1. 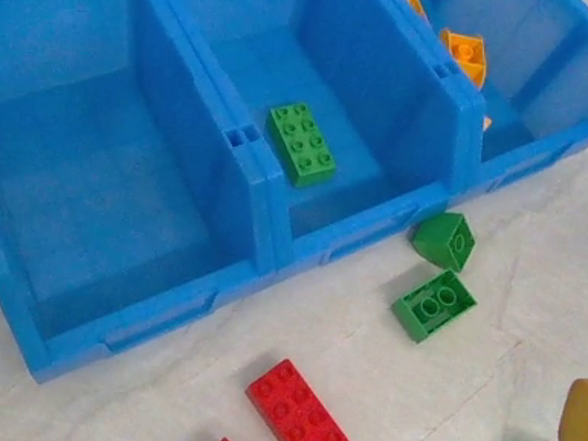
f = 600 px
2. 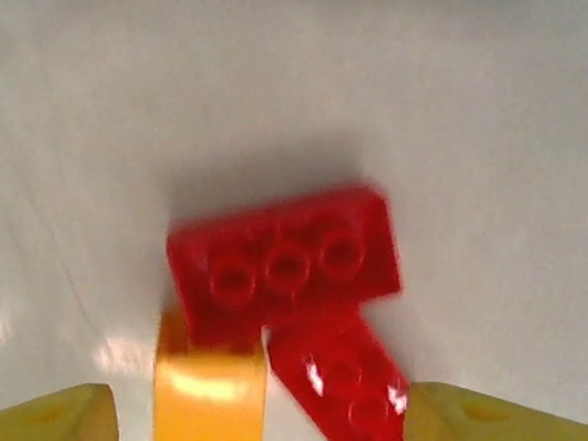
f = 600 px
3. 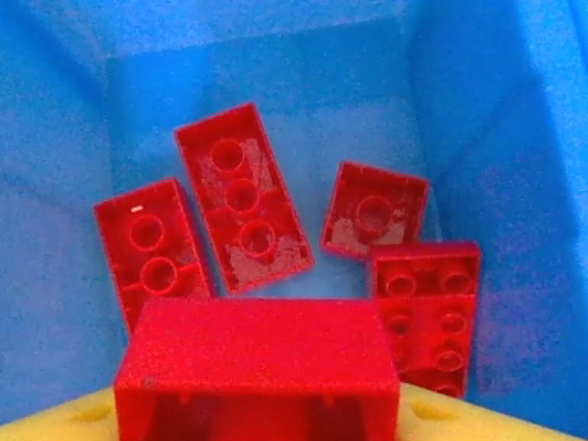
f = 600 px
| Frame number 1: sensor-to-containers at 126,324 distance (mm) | 338 |
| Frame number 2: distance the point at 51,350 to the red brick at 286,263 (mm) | 85 |
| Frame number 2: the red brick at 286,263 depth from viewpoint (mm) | 176 |
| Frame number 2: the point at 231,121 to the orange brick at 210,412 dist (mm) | 86 |
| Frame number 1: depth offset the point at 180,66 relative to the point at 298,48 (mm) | -161 |
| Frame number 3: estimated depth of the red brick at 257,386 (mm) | 66 |
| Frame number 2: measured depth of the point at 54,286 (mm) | 187 |
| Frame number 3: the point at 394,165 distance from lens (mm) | 235 |
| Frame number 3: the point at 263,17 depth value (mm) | 230 |
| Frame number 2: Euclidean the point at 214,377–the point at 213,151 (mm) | 67 |
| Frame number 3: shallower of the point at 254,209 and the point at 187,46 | point at 254,209 |
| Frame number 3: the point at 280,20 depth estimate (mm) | 234 |
